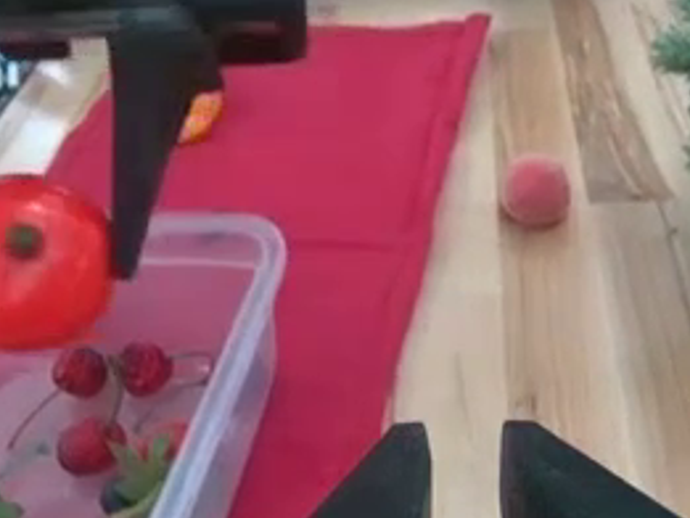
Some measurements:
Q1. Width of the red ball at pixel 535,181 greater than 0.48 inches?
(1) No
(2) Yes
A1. (2) Yes

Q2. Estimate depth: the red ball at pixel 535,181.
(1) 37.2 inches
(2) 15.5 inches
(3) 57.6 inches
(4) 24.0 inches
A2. (2) 15.5 inches

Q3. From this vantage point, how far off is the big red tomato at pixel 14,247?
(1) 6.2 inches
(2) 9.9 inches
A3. (2) 9.9 inches

